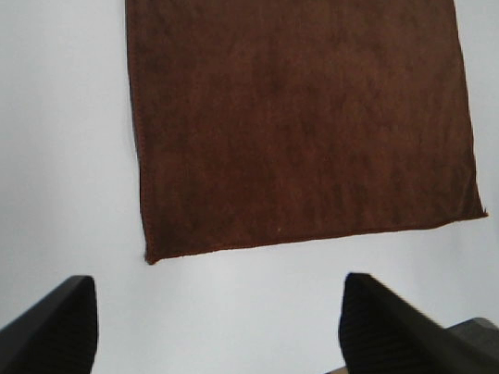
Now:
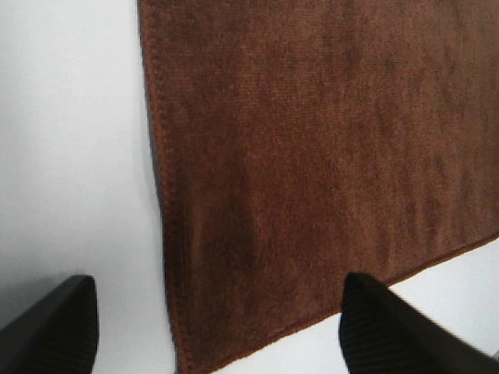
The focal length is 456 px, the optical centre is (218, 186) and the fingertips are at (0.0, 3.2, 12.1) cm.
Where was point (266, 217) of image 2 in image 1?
[209, 174]
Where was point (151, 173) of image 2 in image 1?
[132, 138]
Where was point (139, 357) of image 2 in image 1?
[122, 237]
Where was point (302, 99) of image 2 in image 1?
[236, 107]
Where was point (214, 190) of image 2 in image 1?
[171, 152]
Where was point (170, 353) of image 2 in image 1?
[142, 240]
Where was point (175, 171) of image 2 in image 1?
[146, 138]
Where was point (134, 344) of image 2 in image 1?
[120, 229]
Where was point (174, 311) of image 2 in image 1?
[144, 215]
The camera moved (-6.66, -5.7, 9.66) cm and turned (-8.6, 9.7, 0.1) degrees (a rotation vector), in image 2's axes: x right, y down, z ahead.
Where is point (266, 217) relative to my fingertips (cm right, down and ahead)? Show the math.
Match in image 1: (209, 174)
Lens distortion: small
Without the rotation = (209, 174) rotated by (8.6, -9.7, -0.1) degrees = (130, 104)
Parallax in x = 130 − 266 = -136 px
Pixels from centre = 130 − 218 = -88 px
Depth = (focal length × move right − pixels from centre × move ahead) / parallax = (456 × (-6.66) − (-88) × 9.66) / (-136) = (-3036.96 − (-850.08)) / (-136) = -2186.88 / (-136) = 16.1 cm
Right of the camera = (x − centre x) × depth / focal length = (266 − 218) × 16.1 / 456 = 1.7 cm
Down from the camera = (y − centre y) × depth / focal length = (217 − 186) × 16.1 / 456 = 1.1 cm
From the fingertips = (right, down, depth) − fingertips = (1.7, 1.1, 16.1) − (0.0, 3.2, 12.1) = (1.7, -2.1, 4.0) cm
Would closing now pinch that exact spot? no
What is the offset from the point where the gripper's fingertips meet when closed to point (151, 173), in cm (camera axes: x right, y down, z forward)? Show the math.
Match in image 1: (132, 138)
Lens distortion: small
Without the rotation = (132, 138) rotated by (8.6, -9.7, -0.1) degrees = (45, 63)
Parallax in y = 63 − 173 = -110 px
Pixels from centre = 63 − 186 = -123 px
Depth = (focal length × move down − pixels from centre × move ahead) / parallax = (456 × (-5.7) − (-123) × 9.66) / (-110) = (-2599.2 − (-1188.18)) / (-110) = -1411.02 / (-110) = 12.8 cm
Right of the camera = (x − centre x) × depth / focal length = (151 − 218) × 12.8 / 456 = -1.9 cm
Down from the camera = (y − centre y) × depth / focal length = (173 − 186) × 12.8 / 456 = -0.4 cm
From the fingertips = (right, down, depth) − fingertips = (-1.9, -0.4, 12.8) − (0.0, 3.2, 12.1) = (-1.9, -3.6, 0.7) cm
Would closing now pinch that exact spot? no
